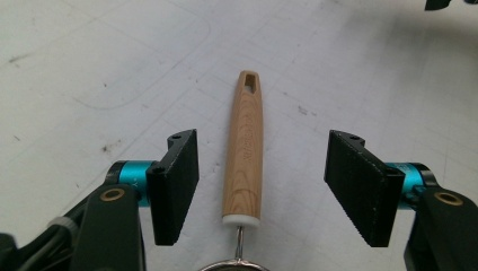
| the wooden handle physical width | 0.8 inches. |
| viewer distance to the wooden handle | 5.3 inches. |
